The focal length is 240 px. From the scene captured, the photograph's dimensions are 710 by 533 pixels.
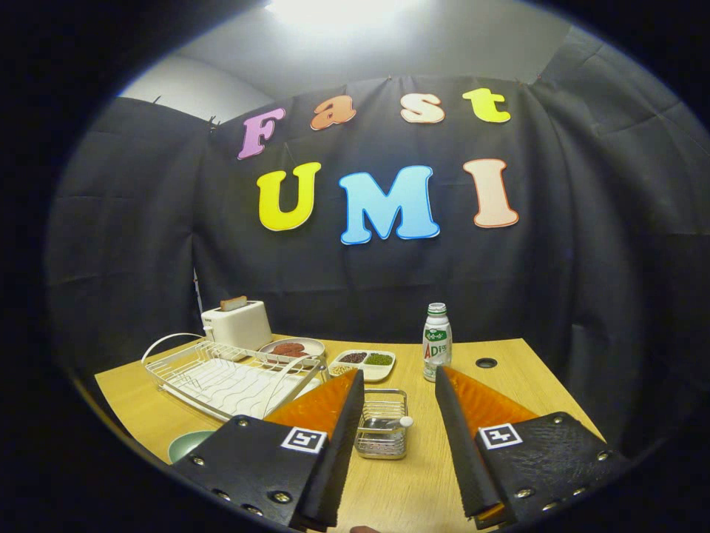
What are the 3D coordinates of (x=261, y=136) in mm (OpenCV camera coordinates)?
(-510, -744, 997)

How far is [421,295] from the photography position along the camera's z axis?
0.795 metres

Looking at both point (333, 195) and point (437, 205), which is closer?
point (437, 205)

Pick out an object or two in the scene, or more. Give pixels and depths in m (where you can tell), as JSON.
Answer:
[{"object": "wooden table", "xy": [431, 474]}, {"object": "green plate", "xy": [186, 444]}, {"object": "small wire basket", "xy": [381, 426]}, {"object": "small bottle", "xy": [436, 343], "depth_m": 0.431}, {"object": "white tray", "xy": [364, 363], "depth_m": 0.560}, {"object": "white wire dish rack", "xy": [228, 377]}]

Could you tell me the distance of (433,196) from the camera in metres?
0.766

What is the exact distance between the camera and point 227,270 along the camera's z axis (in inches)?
40.85

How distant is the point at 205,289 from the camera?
1.080m

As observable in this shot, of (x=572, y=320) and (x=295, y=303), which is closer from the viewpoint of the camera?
(x=572, y=320)

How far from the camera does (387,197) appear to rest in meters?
0.817

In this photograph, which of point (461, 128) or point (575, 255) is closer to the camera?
point (575, 255)

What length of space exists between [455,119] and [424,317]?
0.883 meters

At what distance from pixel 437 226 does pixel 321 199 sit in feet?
1.470

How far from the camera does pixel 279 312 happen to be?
38.31 inches

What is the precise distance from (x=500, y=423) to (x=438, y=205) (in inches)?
31.37

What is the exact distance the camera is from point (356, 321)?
875 millimetres

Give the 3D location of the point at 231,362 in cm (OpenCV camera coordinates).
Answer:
(-35.9, 29.3, 56.7)

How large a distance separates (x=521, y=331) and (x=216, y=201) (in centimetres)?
151.4

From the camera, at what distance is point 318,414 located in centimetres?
9.0
